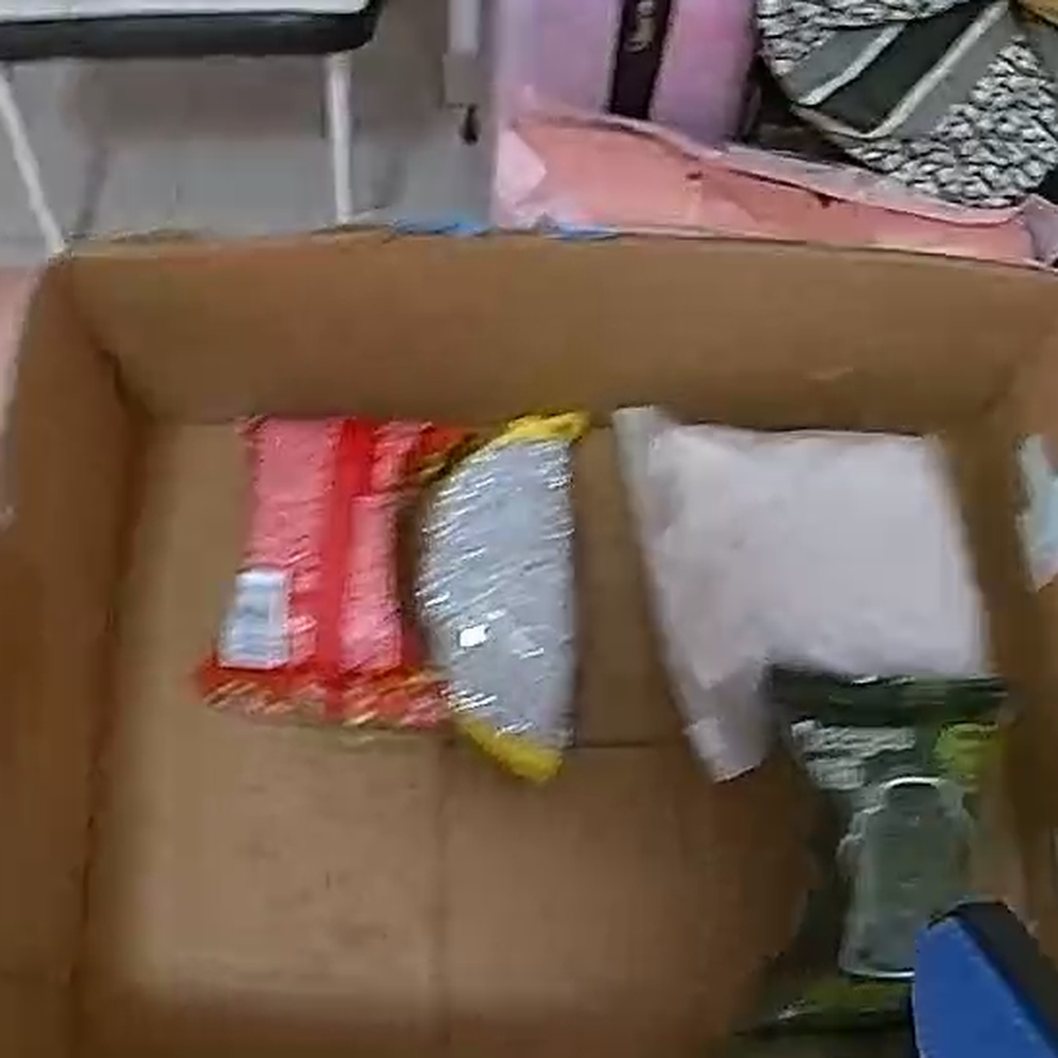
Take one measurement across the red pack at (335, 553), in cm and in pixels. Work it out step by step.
Actual span: about 10.4 cm
Opposite edges: (321, 719), (347, 418)
Apparent span = sqrt((347 - 321)^2 + (719 - 418)^2) = 302 px
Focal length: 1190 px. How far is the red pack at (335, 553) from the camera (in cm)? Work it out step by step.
Depth = focal length * actual span / apparent span = 1190 * 10.4 / 302 = 41.0 cm
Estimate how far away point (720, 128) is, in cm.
100.0
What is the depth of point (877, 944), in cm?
32.3
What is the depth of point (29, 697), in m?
0.354
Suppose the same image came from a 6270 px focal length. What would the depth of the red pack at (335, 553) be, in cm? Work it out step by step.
Depth = focal length * actual span / apparent span = 6270 * 10.4 / 302 = 215.9 cm
